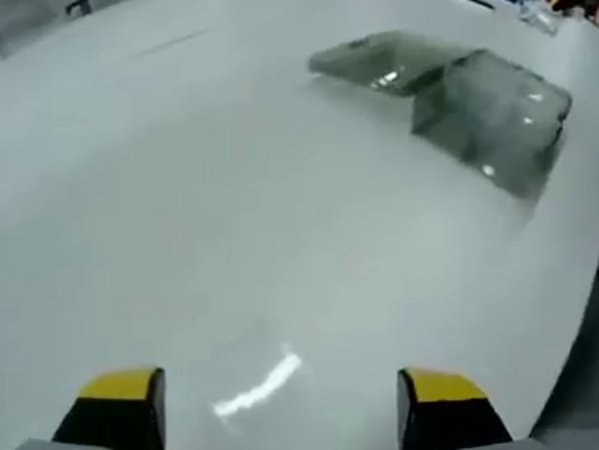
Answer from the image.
How far from the spot at (29, 89) is the spot at (476, 103) (cm)? 63
Camera-to-spot at (8, 359) range (cm)? 15
How far from the camera would you say the spot at (114, 2) is (cm)? 84
Distance, the spot at (0, 368) to the spot at (114, 2) (cm)? 118
Is the spot at (188, 143) nearer the camera than the spot at (0, 368) is? Write 1 for yes and 0 for no. 0
I'd like to know which is nearer the camera: the spot at (84, 161) or the spot at (29, 89). spot at (84, 161)
Estimate the camera's range to the spot at (476, 103). [cm] 25
How much distance lies between the spot at (8, 359) and the spot at (188, 143), point to point (cm)? 22
